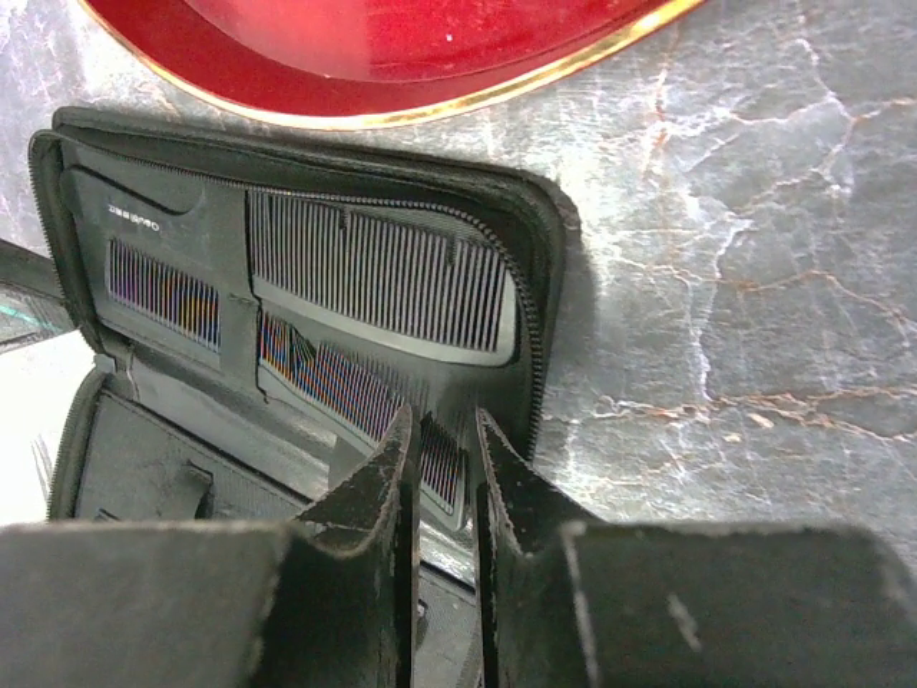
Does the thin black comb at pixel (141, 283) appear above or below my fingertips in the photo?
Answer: Above.
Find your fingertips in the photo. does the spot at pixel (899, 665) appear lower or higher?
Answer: Lower.
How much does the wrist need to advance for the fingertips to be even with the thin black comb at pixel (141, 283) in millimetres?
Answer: 79
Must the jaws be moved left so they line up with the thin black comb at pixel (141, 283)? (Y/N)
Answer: Y.
